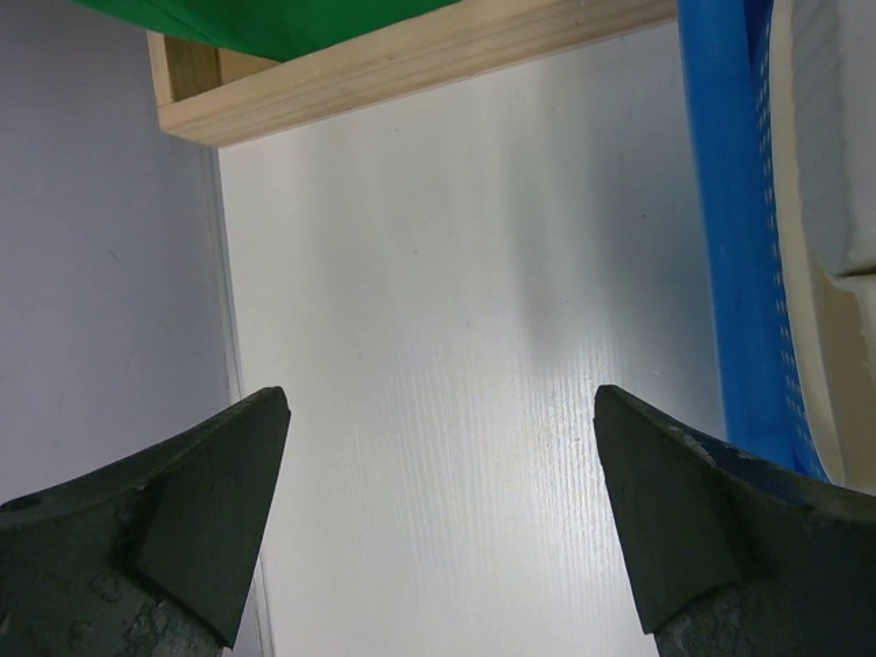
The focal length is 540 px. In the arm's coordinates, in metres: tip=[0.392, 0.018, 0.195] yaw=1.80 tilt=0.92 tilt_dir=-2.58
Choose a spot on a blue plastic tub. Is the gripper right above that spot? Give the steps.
Blue plastic tub: pixel (726, 33)
Going straight down, the gripper lands at: (559, 351)
Error right in the picture ~ 0.077 m
Error up in the picture ~ 0.110 m
Picture right, in the arm's axes = (cos(yaw), sin(yaw)) = (cos(1.80), sin(1.80)) = (-0.227, 0.974)
Picture up, in the arm's axes = (-sin(yaw), cos(yaw)) = (-0.974, -0.227)
Move = error right * picture right + error up * picture up = 0.077 * (-0.227, 0.974) + 0.110 * (-0.974, -0.227) = (-0.125, 0.050) m
Target = tip + move = (0.392, 0.018) + (-0.125, 0.050) = (0.267, 0.068) m
Distance to move = sqrt((-0.125)**2 + 0.050**2) = 0.135 m
Lined up (within 0.02 m)? 0.135 >= 0.02, so no
